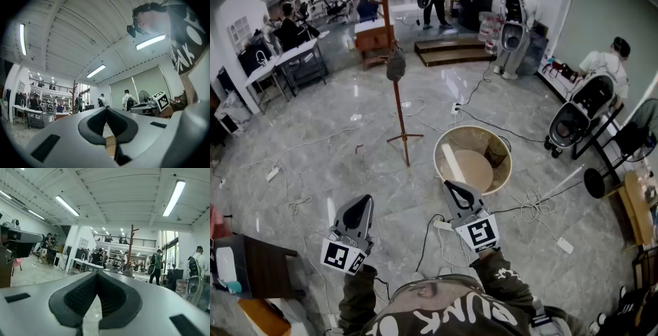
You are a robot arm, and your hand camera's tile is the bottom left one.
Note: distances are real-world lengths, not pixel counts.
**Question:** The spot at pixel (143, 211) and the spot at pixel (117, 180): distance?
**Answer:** 1.44 m.

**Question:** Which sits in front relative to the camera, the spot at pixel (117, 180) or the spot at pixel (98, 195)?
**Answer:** The spot at pixel (117, 180).

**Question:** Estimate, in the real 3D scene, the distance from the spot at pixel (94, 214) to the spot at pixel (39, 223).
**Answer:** 4.55 m.

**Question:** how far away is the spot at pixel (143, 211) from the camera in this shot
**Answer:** 2.24 m.

